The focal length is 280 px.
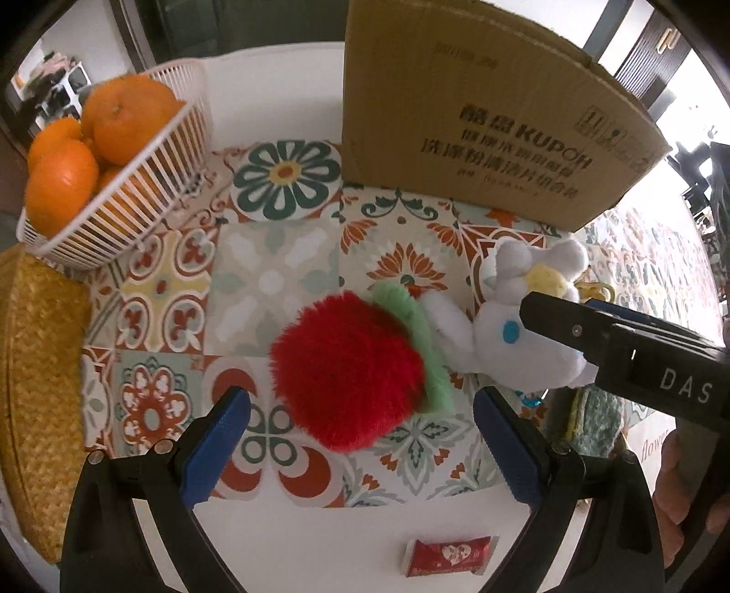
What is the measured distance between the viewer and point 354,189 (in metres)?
0.208

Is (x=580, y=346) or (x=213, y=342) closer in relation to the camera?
(x=580, y=346)

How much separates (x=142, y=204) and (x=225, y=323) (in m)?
0.121

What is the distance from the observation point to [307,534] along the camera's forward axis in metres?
0.139

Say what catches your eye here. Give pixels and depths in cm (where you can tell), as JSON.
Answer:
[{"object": "white plush", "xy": [532, 361], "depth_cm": 13.0}, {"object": "woven mat", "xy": [41, 388]}, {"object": "red packet", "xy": [450, 556]}, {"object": "green collar", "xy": [430, 356], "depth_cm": 13.1}]

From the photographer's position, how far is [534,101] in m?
0.100

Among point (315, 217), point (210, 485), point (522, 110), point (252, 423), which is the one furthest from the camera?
point (315, 217)

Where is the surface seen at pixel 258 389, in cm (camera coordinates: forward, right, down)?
(16.4, -6.5, 5.0)

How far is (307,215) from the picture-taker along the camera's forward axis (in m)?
0.199

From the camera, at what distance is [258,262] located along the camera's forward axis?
186 millimetres

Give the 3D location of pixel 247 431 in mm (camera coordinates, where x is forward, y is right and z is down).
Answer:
(156, -73, 77)

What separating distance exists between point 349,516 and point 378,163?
0.240 m

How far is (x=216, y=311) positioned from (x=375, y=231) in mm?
126

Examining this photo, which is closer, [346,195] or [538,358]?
[538,358]

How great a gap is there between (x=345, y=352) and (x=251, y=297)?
10.0 centimetres

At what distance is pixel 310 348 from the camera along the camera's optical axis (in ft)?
0.372

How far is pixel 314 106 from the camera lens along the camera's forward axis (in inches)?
9.42

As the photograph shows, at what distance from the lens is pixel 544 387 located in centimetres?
13.6
